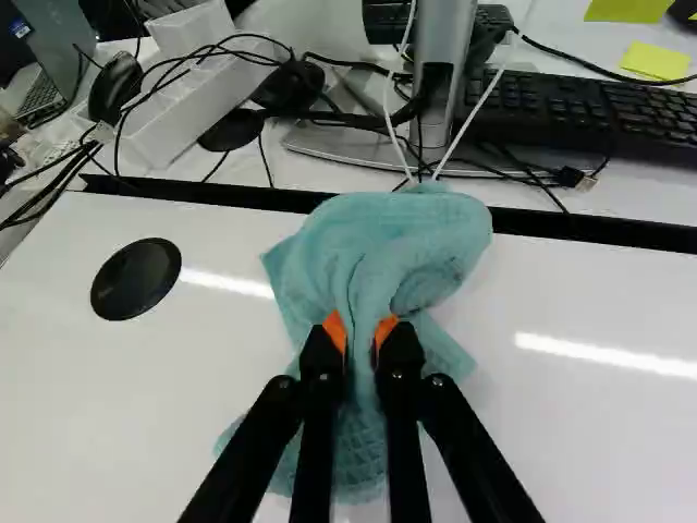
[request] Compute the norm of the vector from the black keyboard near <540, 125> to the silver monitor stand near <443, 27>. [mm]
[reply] 131
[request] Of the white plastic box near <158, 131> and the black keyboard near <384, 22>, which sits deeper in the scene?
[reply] black keyboard
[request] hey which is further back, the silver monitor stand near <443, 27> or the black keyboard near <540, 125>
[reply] black keyboard
